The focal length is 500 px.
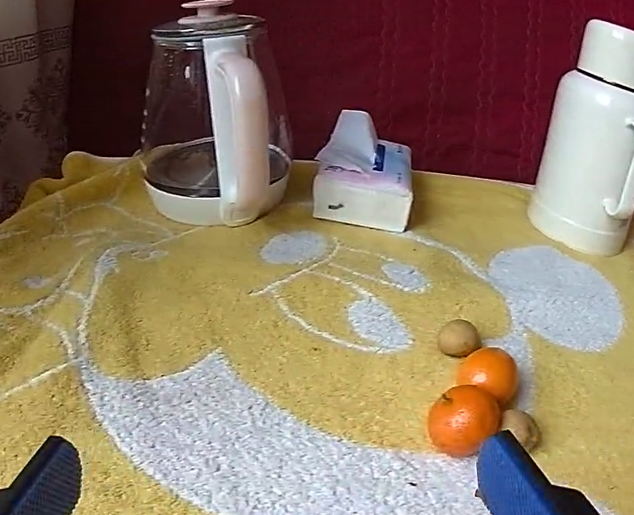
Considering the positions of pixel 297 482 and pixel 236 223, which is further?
pixel 236 223

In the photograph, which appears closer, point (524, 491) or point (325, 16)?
point (524, 491)

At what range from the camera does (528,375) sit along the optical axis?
1.040 ft

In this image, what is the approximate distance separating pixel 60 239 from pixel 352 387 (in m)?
0.297

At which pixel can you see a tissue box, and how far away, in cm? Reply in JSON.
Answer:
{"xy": [363, 180], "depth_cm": 46.3}

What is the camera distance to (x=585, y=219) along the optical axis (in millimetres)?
476

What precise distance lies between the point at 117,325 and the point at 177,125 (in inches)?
7.81

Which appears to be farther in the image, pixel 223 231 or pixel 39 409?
pixel 223 231

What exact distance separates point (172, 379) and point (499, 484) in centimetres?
23.4

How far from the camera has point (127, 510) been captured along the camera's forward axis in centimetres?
20.8

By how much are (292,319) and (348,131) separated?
10.23 inches

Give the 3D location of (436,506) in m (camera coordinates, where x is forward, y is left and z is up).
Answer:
(0.228, -0.064, -0.126)

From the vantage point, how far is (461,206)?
1.784ft

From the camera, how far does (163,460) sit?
238 mm

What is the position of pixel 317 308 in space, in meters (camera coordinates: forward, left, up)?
(0.361, 0.000, -0.037)

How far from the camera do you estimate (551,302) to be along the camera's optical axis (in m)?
0.387

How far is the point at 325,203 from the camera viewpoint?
1.562 ft

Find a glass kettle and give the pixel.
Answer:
(211,119)

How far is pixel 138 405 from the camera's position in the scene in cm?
26.8

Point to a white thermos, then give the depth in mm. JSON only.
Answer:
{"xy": [600, 143], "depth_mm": 436}
